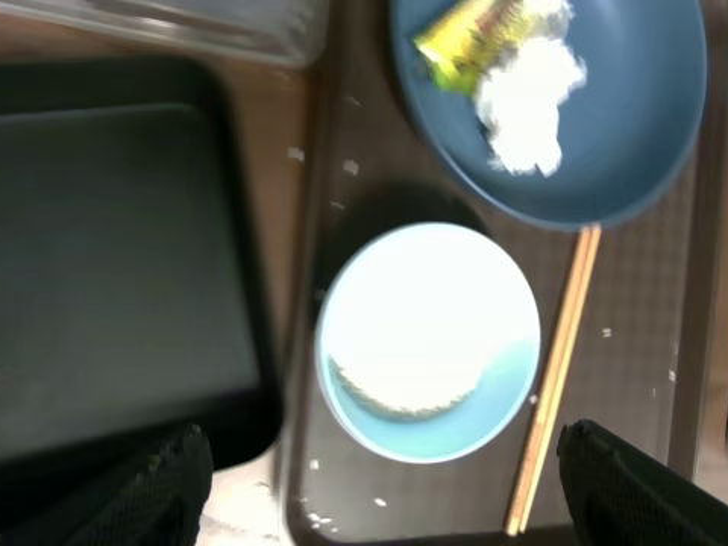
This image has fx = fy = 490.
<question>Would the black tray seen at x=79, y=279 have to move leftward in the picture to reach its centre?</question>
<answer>no</answer>
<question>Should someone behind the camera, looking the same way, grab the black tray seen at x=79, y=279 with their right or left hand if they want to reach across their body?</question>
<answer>right</answer>
